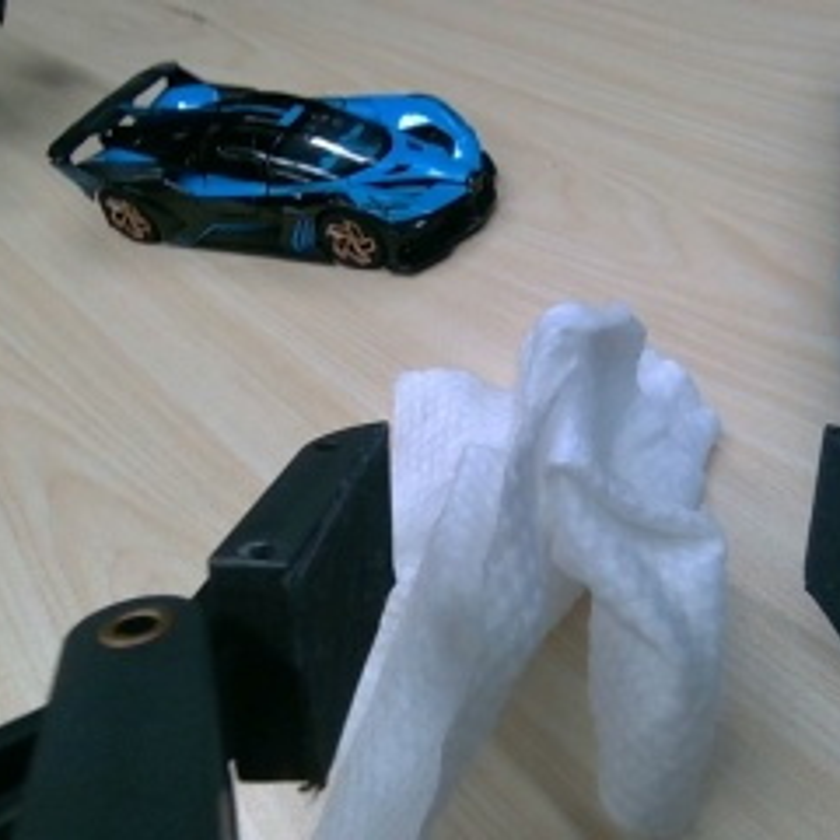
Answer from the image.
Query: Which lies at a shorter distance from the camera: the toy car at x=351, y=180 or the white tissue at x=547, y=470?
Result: I'd say the white tissue.
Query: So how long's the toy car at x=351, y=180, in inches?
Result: Looks like 6.0 in.
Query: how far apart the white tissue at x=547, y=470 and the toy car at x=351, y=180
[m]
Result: Roughly 0.161 m in a straight line.
